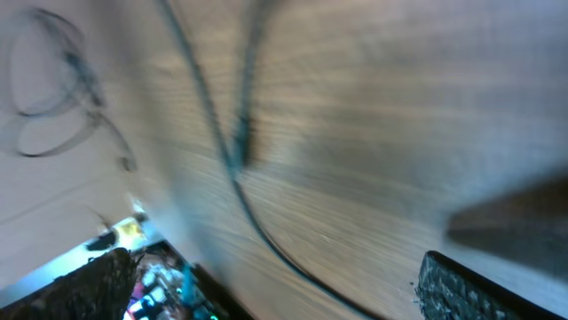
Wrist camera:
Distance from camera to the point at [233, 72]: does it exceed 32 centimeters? No.
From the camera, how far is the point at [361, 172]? 11.6 centimeters from the camera.
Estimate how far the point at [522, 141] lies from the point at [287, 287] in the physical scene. 21.8 centimeters or so.
